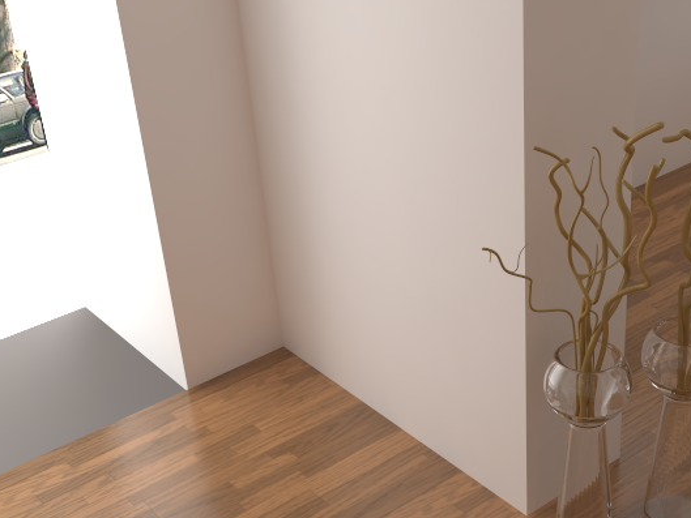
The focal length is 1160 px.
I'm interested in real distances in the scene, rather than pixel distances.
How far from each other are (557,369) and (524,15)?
2.56 feet

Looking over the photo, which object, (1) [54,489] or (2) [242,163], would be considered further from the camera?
(2) [242,163]

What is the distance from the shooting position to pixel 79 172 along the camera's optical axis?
3673mm

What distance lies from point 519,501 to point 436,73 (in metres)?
1.11

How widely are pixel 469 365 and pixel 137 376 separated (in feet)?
5.92

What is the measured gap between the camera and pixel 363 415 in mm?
3364

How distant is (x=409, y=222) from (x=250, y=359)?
0.99 meters

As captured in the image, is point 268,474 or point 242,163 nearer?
point 268,474

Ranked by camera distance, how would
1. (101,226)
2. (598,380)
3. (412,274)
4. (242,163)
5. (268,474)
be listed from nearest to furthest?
(598,380) < (412,274) < (268,474) < (242,163) < (101,226)

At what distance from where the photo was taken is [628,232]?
241 centimetres

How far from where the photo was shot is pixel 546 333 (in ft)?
8.87

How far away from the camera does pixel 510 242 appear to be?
8.49ft

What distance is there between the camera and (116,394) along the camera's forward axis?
4.31 metres

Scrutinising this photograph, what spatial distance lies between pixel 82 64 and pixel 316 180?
0.75 metres

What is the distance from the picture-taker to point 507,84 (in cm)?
241

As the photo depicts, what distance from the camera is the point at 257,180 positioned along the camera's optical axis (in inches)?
136

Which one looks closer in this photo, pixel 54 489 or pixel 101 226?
pixel 54 489

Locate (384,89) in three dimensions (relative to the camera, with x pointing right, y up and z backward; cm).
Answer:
(9, 41, -279)

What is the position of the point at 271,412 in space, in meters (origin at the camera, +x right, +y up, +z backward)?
(-0.22, -0.45, -3.42)

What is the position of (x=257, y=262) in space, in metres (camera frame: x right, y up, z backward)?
(-0.26, -0.01, -3.56)

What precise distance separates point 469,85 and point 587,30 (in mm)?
276

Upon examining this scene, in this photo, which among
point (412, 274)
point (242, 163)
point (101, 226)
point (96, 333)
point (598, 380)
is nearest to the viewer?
point (598, 380)

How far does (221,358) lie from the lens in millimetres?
3602
